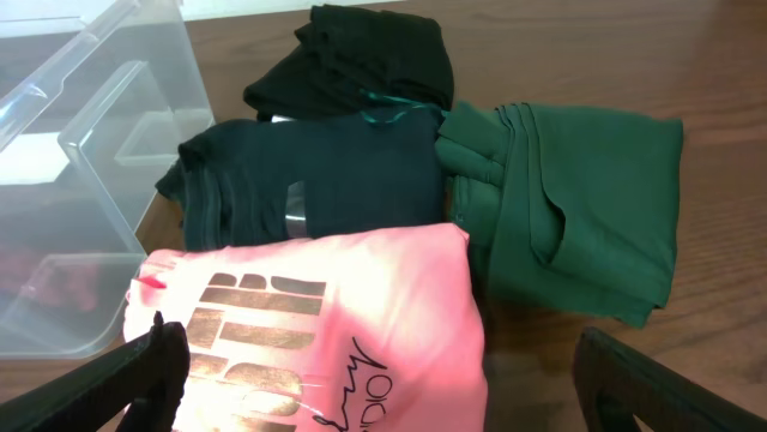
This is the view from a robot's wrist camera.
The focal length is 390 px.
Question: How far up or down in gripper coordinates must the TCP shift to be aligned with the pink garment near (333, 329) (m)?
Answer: 0.041 m down

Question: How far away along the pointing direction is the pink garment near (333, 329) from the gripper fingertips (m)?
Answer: 0.057 m

